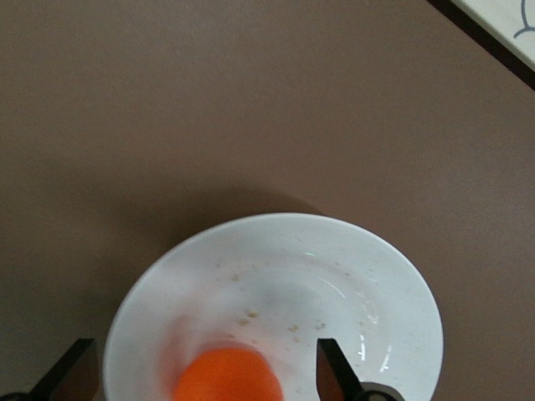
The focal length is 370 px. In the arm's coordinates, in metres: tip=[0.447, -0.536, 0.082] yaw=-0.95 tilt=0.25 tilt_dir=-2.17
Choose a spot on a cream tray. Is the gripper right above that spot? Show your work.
Cream tray: pixel (496, 5)
Spot straight below the gripper: (204, 271)
Gap right in the image ≈ 0.184 m
Gap up in the image ≈ 0.152 m
Image right, in the arm's axes = (cos(yaw), sin(yaw)) = (cos(-0.95), sin(-0.95)) = (0.582, -0.813)
Image up, in the arm's axes = (-sin(yaw), cos(yaw)) = (0.813, 0.582)
Move = gap right × image right + gap up × image up = 0.184 × (0.582, -0.813) + 0.152 × (0.813, 0.582) = (0.231, -0.061) m
Target = tip + move = (0.447, -0.536) + (0.231, -0.061) = (0.678, -0.597) m
Distance to move = √(0.231² + (-0.061)²) = 0.239 m
Lined up (within 0.02 m)? 0.239 ≥ 0.02, so no
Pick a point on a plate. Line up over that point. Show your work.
Plate: pixel (305, 288)
Spot straight below the gripper: (204, 271)
Gap right in the image ≈ 0.068 m
Gap up in the image ≈ -0.024 m
Image right, in the arm's axes = (cos(yaw), sin(yaw)) = (cos(-0.95), sin(-0.95)) = (0.582, -0.813)
Image up, in the arm's axes = (-sin(yaw), cos(yaw)) = (0.813, 0.582)
Move = gap right × image right + gap up × image up = 0.068 × (0.582, -0.813) + (-0.024) × (0.813, 0.582) = (0.020, -0.069) m
Target = tip + move = (0.447, -0.536) + (0.020, -0.069) = (0.467, -0.605) m
Distance to move = √(0.020² + (-0.069)²) = 0.072 m
Lined up before the move (within 0.02 m)? 0.072 ≥ 0.02, so no
